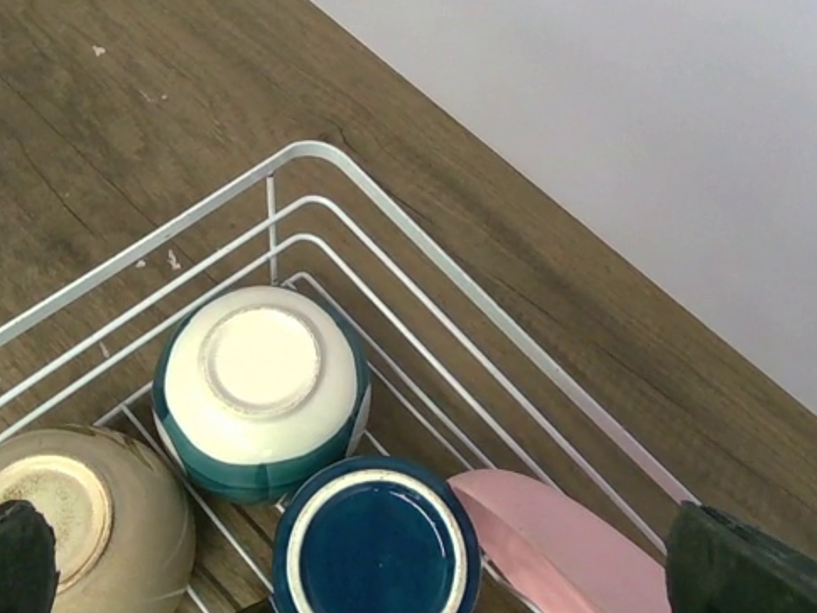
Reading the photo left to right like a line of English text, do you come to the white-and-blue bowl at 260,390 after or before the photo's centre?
before

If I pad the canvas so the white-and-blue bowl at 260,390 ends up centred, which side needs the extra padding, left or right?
left

